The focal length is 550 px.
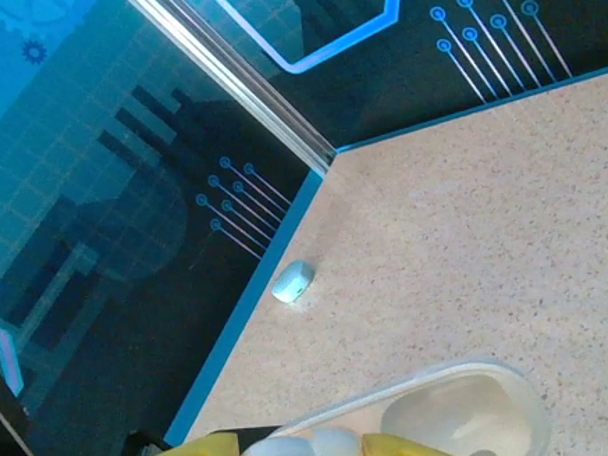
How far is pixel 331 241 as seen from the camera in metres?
0.74

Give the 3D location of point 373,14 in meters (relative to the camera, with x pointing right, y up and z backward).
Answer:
(0.084, 0.258, -0.676)

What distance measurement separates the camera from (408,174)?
710mm

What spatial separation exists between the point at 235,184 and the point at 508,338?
0.54 metres

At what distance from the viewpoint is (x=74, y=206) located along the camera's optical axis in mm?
727

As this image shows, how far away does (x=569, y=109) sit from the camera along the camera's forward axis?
1.864ft

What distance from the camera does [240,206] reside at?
0.88m

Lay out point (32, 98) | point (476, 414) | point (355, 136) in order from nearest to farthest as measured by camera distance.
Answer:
point (476, 414) → point (32, 98) → point (355, 136)

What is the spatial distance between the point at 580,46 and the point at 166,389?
2.223ft

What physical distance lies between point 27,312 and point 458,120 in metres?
0.60

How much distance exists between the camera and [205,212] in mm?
838

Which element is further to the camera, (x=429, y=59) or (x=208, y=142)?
(x=208, y=142)

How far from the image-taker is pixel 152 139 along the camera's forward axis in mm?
799

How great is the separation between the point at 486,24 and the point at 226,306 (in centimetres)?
52.6

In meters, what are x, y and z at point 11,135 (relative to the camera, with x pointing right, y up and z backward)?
(-0.372, 0.118, -0.690)

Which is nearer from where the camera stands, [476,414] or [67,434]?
[476,414]

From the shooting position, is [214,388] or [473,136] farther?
[214,388]

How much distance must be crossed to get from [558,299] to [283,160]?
22.69 inches

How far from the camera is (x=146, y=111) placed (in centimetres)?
79.8

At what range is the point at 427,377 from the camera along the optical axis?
9.5 cm

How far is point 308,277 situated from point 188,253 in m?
0.21

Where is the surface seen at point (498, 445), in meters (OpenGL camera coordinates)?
(0.034, -0.038, -0.092)

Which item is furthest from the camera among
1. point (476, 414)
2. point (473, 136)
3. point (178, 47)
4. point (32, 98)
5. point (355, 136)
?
point (355, 136)
